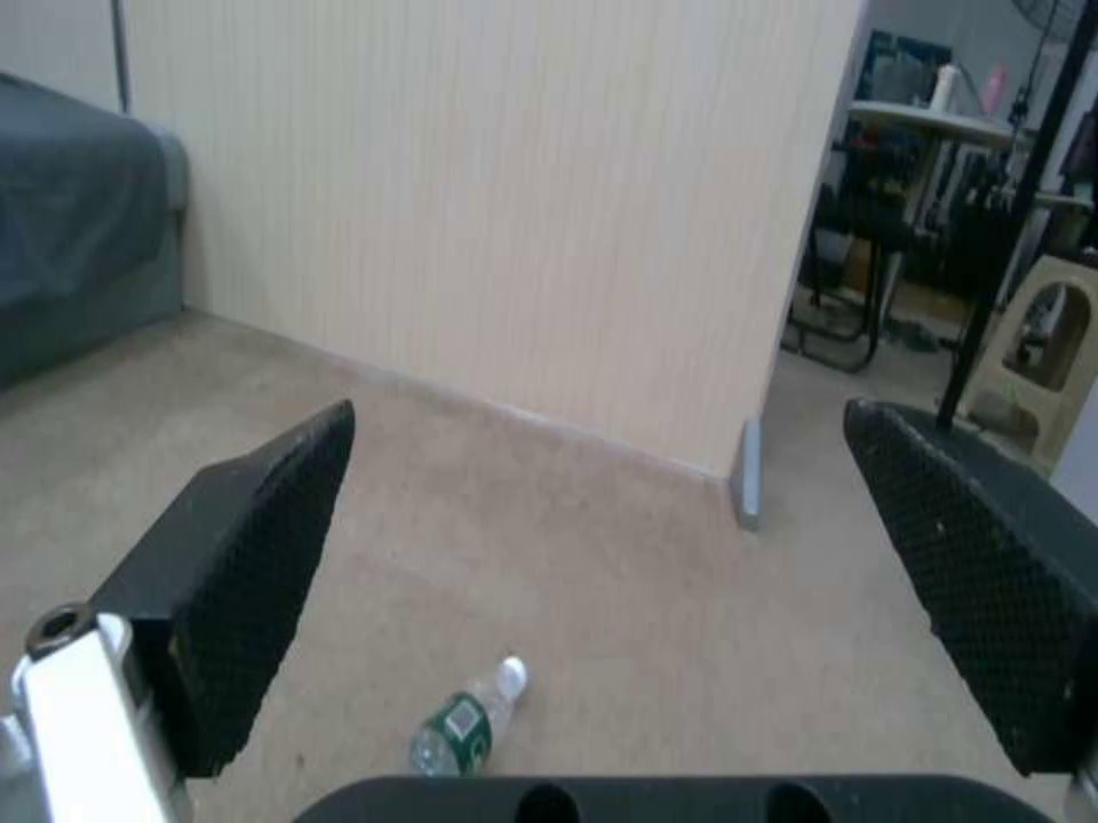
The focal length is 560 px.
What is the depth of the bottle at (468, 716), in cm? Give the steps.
Real size ≈ 6.7 cm
Edge pixels: (445, 702), (501, 738)
Size in the image = sqrt((501 - 445)^2 + (738 - 702)^2) = 67 px
Depth = focal length * real size / size in the image = 560 * 6.7 / 67 = 56.0 cm
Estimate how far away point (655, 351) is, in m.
1.09
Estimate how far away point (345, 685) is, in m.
0.60
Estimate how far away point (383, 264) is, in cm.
115.3
